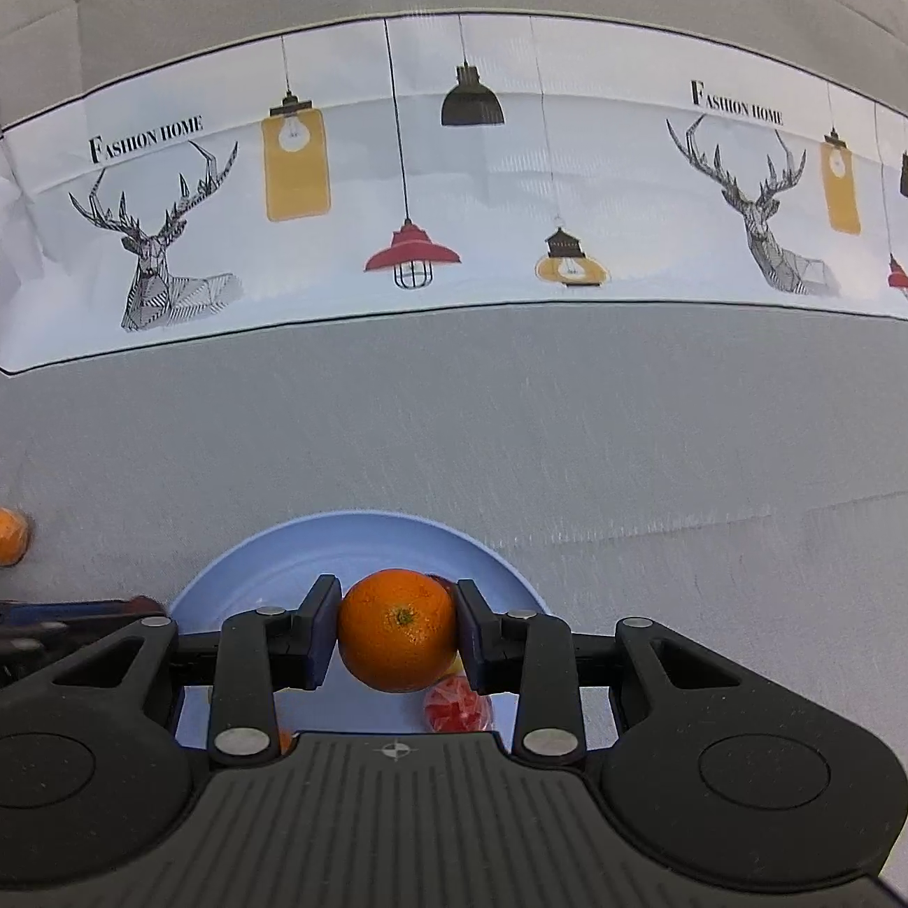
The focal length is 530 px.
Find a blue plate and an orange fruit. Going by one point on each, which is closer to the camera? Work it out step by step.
Blue plate: at (271, 568), depth ~ 26.1 cm
Orange fruit: at (396, 625), depth ~ 11.9 cm
Comparison: 11.9 < 26.1
Closer: orange fruit
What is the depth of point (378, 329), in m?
0.39
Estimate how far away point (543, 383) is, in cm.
34.1
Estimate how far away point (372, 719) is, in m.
0.22
